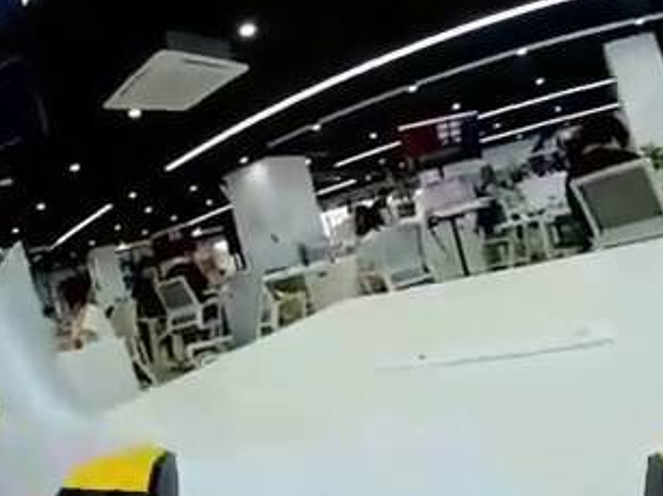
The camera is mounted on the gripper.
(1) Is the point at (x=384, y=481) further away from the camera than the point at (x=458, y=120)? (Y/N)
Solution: N.
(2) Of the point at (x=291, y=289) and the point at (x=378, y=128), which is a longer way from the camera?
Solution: point at (x=378, y=128)
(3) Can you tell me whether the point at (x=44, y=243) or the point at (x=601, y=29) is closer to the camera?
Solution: point at (x=601, y=29)
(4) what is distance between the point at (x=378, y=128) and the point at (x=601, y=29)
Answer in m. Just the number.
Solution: 2.65
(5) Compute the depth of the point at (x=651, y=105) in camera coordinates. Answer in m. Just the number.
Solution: 3.77
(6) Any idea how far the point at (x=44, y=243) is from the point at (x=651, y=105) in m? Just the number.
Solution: 7.09
